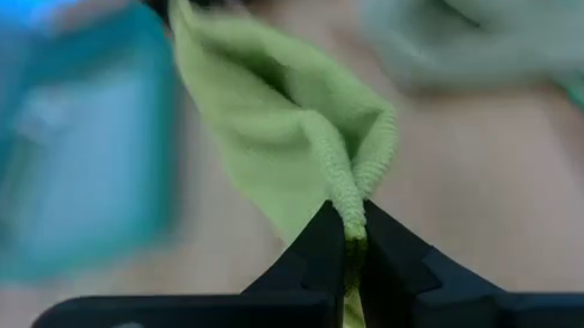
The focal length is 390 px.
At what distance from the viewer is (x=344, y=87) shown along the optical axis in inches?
4.56

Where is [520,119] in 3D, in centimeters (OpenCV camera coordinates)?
(15.5, -3.0, 25.3)

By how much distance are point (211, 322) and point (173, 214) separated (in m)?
0.32

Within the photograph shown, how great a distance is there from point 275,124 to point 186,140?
25.8cm

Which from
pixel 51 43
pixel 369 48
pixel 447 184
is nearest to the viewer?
pixel 447 184

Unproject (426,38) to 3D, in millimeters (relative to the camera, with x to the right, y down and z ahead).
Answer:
(101, -94, 281)

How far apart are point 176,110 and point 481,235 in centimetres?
29.7

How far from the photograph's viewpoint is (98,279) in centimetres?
33.8

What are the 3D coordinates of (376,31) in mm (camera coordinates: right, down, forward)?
(68, -106, 303)

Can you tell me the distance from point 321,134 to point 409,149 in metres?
0.18

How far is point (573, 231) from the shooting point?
21.5 cm

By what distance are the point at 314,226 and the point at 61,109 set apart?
48.1 cm

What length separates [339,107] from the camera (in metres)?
0.12

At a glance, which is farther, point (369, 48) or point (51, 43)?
point (51, 43)

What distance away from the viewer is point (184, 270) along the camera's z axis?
30.8cm

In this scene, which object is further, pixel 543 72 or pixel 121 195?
pixel 121 195

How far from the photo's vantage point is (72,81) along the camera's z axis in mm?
487

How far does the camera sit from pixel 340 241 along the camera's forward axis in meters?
0.08

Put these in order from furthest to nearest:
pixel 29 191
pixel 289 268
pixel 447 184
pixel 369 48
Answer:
pixel 29 191 → pixel 369 48 → pixel 447 184 → pixel 289 268

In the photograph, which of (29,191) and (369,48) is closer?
(369,48)

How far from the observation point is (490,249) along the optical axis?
22.8cm

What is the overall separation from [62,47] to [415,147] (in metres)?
0.47

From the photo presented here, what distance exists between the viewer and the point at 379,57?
316mm
